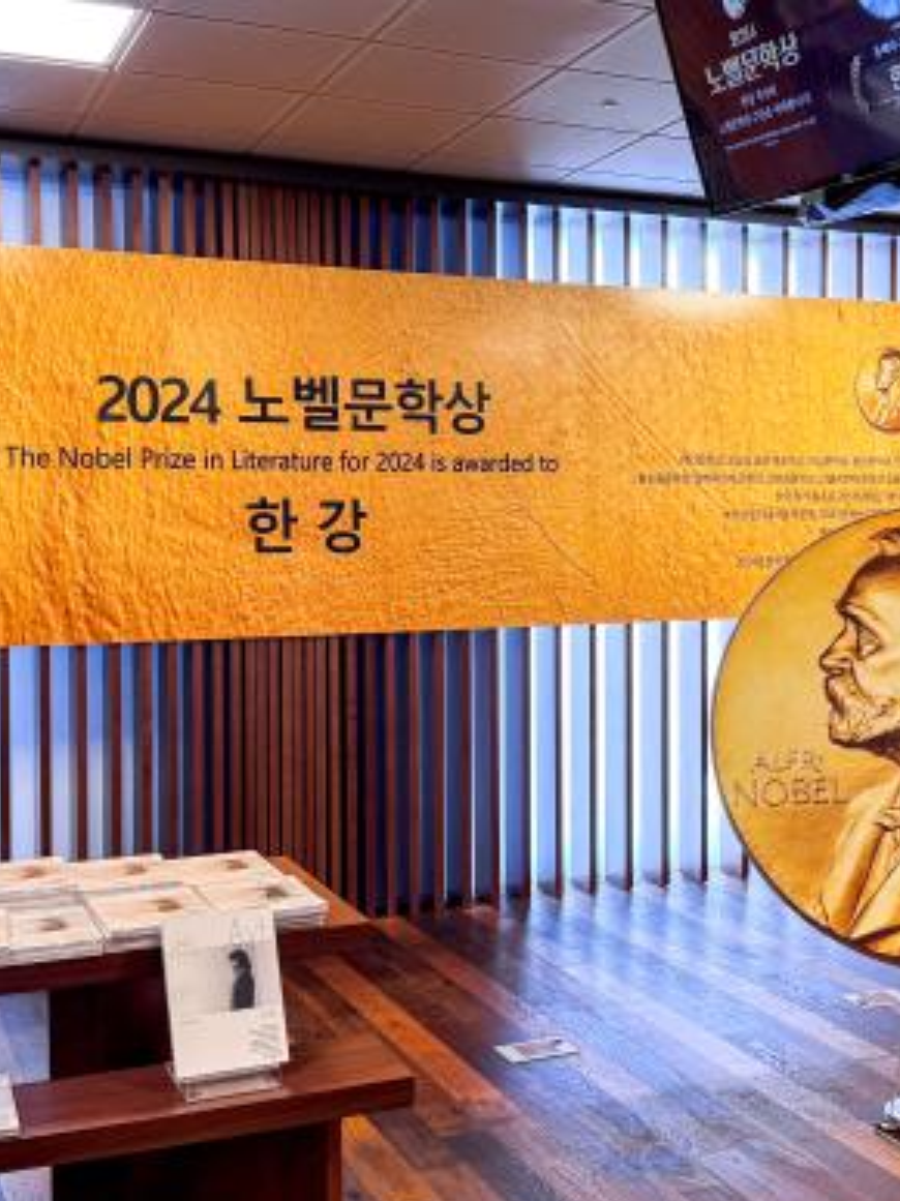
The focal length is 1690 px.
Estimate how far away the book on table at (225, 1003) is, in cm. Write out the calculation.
Edge pixels: (208, 908), (231, 1084)
Real size: about 27.4 cm
Size in pixels = sqrt((231 - 208)^2 + (1084 - 908)^2) = 177 px
Distance from the camera = focal length * real size / size in pixels = 1690 * 27.4 / 177 = 261.6 cm
